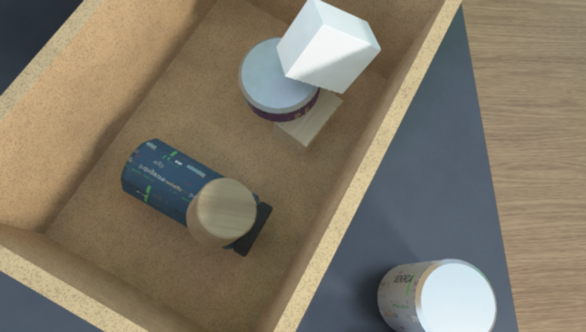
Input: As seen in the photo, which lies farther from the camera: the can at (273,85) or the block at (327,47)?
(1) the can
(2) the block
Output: 1
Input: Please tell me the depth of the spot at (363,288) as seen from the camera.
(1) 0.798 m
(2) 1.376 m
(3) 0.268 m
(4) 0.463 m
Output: 4
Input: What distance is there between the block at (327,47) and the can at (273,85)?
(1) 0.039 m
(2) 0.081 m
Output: 2
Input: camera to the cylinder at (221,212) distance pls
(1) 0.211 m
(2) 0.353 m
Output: 2
